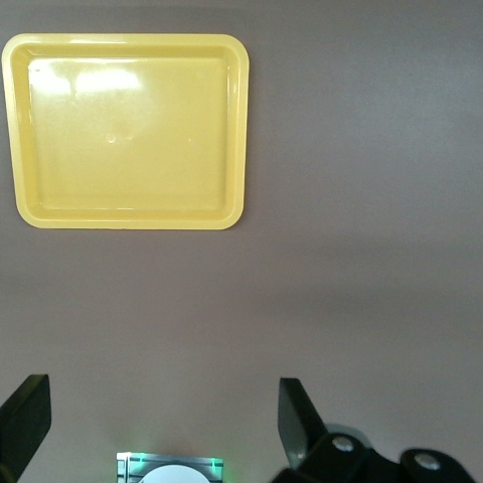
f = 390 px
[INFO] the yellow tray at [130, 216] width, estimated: 33.5cm
